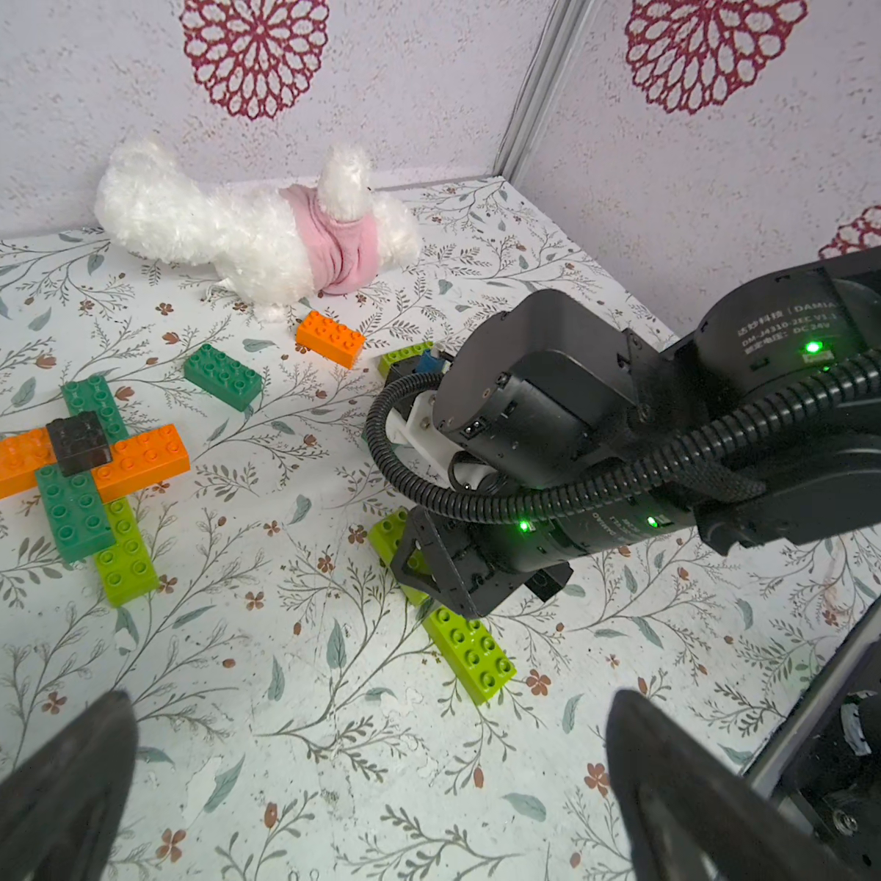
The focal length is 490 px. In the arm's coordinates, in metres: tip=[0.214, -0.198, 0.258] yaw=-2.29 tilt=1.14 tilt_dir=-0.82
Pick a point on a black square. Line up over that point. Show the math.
Black square: pixel (77, 432)
Spot straight below the gripper: (287, 803)
Offset right in the image ≈ -0.169 m
Offset up in the image ≈ 0.193 m
Image right, in the arm's axes = (cos(yaw), sin(yaw)) = (cos(-2.29), sin(-2.29)) = (-0.659, -0.752)
Image up, in the arm's axes = (-sin(yaw), cos(yaw)) = (0.752, -0.659)
Move = offset right * image right + offset up * image up = -0.169 * (-0.659, -0.752) + 0.193 * (0.752, -0.659) = (0.257, 0.000) m
Target = tip + move = (0.214, -0.198) + (0.257, 0.000) = (0.471, -0.198) m
Distance to move = sqrt(0.257^2 + 0.000^2) = 0.257 m
Lined up to begin with (within 0.02 m)? 0.257 >= 0.02, so no
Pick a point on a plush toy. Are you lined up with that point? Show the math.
Plush toy: pixel (292, 243)
Spot straight below the gripper: (287, 803)
Offset right in the image ≈ -0.046 m
Offset up in the image ≈ 0.400 m
Image right, in the arm's axes = (cos(yaw), sin(yaw)) = (cos(-2.29), sin(-2.29)) = (-0.659, -0.752)
Image up, in the arm's axes = (-sin(yaw), cos(yaw)) = (0.752, -0.659)
Move = offset right * image right + offset up * image up = -0.046 * (-0.659, -0.752) + 0.400 * (0.752, -0.659) = (0.331, -0.229) m
Target = tip + move = (0.214, -0.198) + (0.331, -0.229) = (0.545, -0.427) m
Distance to move = sqrt(0.331^2 + (-0.229)^2) = 0.402 m
Lined up (within 0.02 m)? 0.402 >= 0.02, so no
